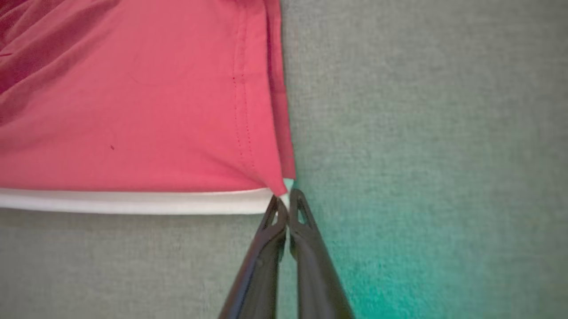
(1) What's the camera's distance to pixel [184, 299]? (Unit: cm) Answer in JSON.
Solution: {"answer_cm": 13.7}
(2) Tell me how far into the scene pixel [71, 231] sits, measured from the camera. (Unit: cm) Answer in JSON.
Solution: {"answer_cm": 17.3}
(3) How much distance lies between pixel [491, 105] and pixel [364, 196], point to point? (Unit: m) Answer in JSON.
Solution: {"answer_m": 0.075}
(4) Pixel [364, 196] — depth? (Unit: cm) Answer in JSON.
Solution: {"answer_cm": 11.3}
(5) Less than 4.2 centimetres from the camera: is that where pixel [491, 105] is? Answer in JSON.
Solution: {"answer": false}
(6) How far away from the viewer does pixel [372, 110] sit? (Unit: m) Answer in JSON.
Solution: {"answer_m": 0.121}
